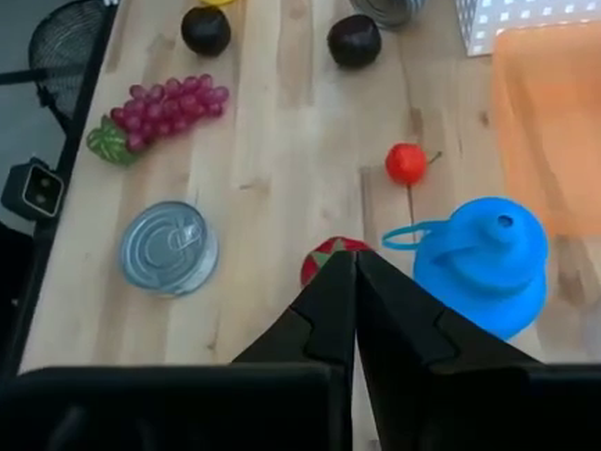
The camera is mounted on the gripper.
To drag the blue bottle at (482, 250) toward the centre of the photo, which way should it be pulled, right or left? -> left
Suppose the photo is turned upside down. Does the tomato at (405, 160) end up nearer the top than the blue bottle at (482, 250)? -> no
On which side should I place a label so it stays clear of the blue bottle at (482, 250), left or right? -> left
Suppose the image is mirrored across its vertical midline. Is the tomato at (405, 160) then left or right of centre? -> left
